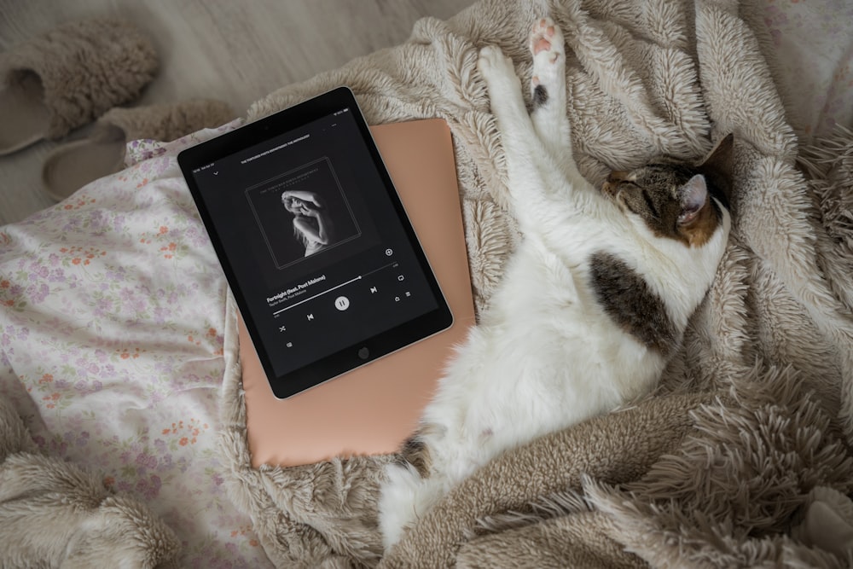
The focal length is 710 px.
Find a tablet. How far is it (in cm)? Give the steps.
Location: (313, 243)
Edges: (259, 120), (367, 361)
Span in the image = √((367 - 259)² + (361 - 120)²) = 264 px
Actual span ≈ 25.7 cm
Distance = focal length × actual span / span in the image = 710 × 25.7 / 264 = 69.1 cm
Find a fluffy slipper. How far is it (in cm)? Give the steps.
Location: (117, 138)
Edges: (42, 177), (223, 102)
Span in the image = √((223 - 42)² + (177 - 102)²) = 196 px
Actual span ≈ 23.1 cm
Distance = focal length × actual span / span in the image = 710 × 23.1 / 196 = 83.7 cm
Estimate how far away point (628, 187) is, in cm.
68.9
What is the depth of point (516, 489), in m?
0.622
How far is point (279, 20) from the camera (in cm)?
87.6
